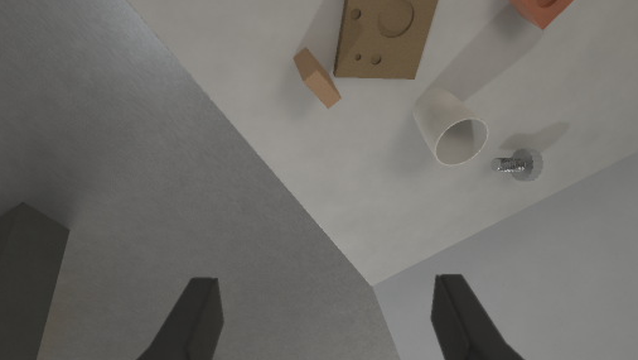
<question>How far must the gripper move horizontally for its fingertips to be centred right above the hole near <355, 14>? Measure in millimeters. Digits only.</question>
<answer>126</answer>
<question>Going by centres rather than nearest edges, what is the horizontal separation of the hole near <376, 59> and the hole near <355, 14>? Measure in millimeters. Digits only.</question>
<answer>56</answer>
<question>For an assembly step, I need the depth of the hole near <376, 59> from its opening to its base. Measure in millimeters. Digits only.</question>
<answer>4</answer>
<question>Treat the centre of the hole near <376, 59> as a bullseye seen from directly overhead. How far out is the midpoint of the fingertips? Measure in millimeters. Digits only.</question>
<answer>173</answer>
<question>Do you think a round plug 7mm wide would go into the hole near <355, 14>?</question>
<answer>Yes.</answer>
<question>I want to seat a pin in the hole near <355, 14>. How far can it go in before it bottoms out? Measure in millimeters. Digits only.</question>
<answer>6</answer>
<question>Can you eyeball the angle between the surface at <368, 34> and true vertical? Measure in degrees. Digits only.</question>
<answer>90</answer>
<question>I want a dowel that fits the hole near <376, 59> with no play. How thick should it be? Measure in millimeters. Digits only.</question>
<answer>13</answer>
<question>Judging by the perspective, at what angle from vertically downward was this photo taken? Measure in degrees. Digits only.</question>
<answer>42</answer>
